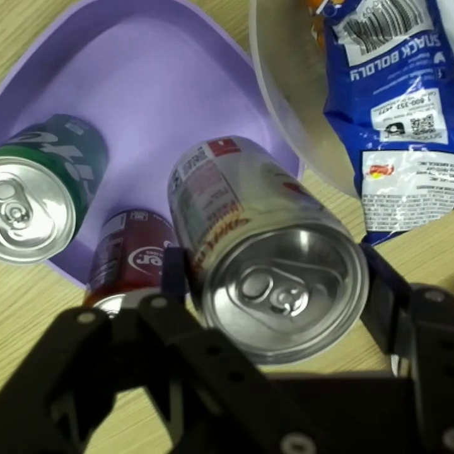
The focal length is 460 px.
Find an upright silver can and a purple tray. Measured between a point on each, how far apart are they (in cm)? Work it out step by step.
Upright silver can: pixel (260, 246), depth: about 13.7 cm
Purple tray: pixel (154, 81), depth: about 29.3 cm
Gap in the image plane: about 10.5 cm
Depth gap = 29.3 - 13.7 = 15.6 cm
Distance = sqrt(gap in the image plane^2 + depth gap^2) = sqrt(10.5^2 + 15.6^2) = 18.8 cm
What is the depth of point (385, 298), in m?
0.134
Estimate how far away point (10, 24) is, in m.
0.277
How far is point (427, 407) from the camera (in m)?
0.076
